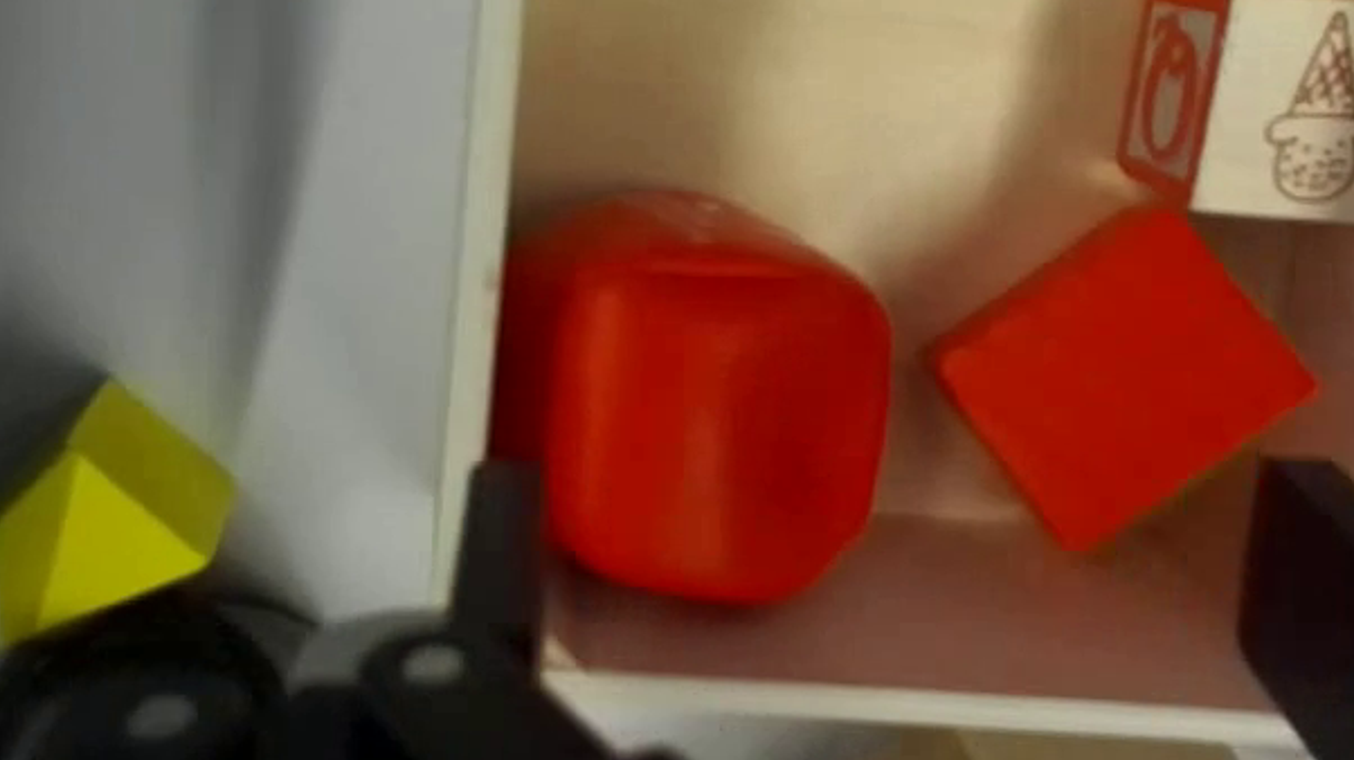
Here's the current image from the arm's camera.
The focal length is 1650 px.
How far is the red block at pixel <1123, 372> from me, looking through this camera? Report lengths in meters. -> 0.224
